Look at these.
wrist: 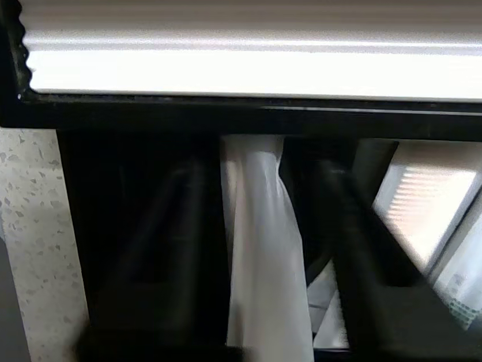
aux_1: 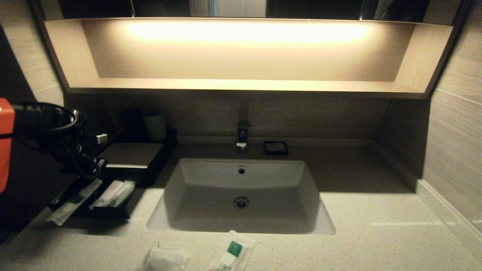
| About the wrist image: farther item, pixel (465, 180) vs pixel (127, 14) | pixel (465, 180) |
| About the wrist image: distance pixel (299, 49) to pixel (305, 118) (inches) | 0.6 |
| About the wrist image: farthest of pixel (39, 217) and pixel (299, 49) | pixel (39, 217) |
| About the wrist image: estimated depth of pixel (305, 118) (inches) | 3.4 |
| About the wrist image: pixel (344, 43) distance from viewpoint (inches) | 3.3 |
